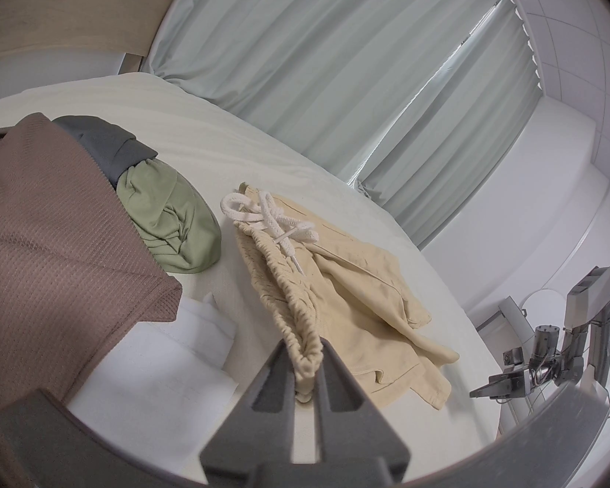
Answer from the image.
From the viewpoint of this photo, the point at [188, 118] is 421 mm away.
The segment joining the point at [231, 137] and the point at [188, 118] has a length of 140 mm.
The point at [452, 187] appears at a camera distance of 1507 mm.
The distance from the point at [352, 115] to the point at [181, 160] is 1082 mm.
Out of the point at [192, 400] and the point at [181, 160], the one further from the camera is the point at [181, 160].
